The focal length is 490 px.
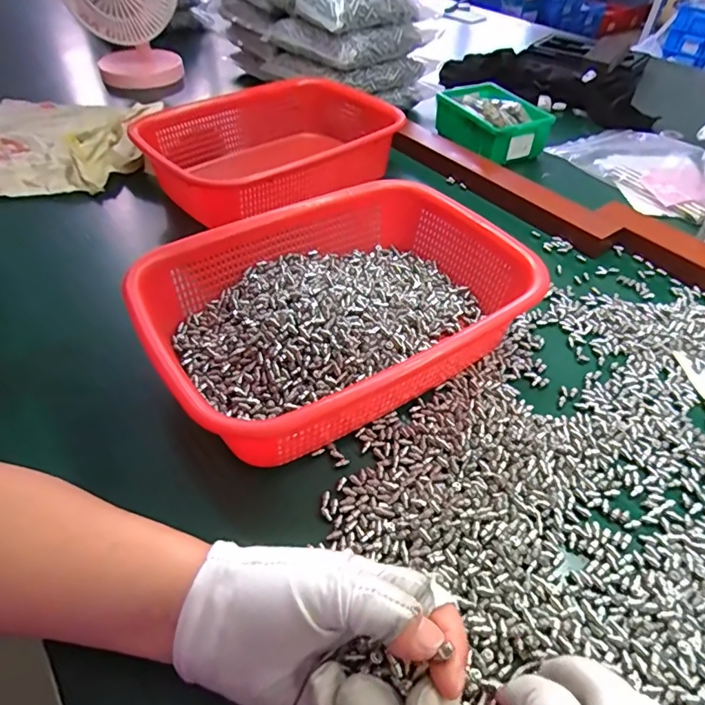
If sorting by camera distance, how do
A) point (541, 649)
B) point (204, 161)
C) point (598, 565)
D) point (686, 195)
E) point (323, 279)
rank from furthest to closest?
point (204, 161) > point (686, 195) > point (323, 279) > point (598, 565) > point (541, 649)

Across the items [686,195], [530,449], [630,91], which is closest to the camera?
[530,449]

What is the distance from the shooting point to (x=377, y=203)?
465 mm

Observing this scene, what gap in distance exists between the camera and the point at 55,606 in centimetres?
23.1

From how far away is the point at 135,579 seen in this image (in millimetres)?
219

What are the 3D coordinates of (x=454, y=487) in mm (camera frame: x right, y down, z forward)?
(66, 87, 316)

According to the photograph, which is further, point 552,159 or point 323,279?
point 552,159

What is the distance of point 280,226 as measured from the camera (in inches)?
17.04

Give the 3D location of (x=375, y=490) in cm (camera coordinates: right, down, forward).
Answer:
(1.5, 9.0, 31.8)

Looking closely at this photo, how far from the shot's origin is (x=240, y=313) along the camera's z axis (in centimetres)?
39.2

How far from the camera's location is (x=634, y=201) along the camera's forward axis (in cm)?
59.7

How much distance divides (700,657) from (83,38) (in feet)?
5.47

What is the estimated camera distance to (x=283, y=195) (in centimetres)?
52.0

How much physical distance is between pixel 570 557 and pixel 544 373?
15.0 centimetres

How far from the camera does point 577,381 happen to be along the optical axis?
15.32 inches

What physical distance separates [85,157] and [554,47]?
87.1 cm

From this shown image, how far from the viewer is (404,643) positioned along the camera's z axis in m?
0.19

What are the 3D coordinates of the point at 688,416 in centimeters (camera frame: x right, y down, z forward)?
(25.0, 4.8, 36.4)

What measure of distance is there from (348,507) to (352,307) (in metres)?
0.16

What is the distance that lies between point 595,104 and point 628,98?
4.4 cm

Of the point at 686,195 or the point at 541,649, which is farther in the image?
the point at 686,195

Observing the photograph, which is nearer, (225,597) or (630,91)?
(225,597)

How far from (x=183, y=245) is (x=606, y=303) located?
37.6cm
